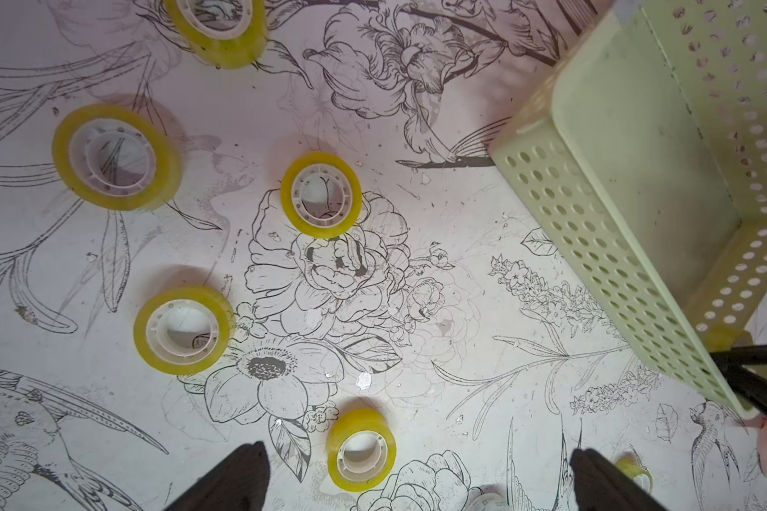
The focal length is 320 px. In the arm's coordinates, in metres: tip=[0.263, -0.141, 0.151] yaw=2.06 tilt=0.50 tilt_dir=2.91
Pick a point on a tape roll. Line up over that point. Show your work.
Tape roll: at (116, 160)
Spot straight below the gripper: (355, 339)
Offset right in the picture: about -0.126 m
Offset up in the picture: about 0.106 m
Picture right, in the arm's axes = (cos(yaw), sin(yaw)) = (cos(2.06), sin(2.06)) = (-0.470, 0.883)
Picture up, in the arm's axes = (-sin(yaw), cos(yaw)) = (-0.883, -0.470)
Move = offset right * picture right + offset up * picture up = -0.126 * (-0.470, 0.883) + 0.106 * (-0.883, -0.470) = (-0.034, -0.161) m
Target = tip + move = (0.263, -0.141) + (-0.034, -0.161) = (0.229, -0.302) m
Length of the move = sqrt((-0.034)^2 + (-0.161)^2) = 0.165 m
Lined up to begin with (within 0.02 m)? 0.165 >= 0.02, so no
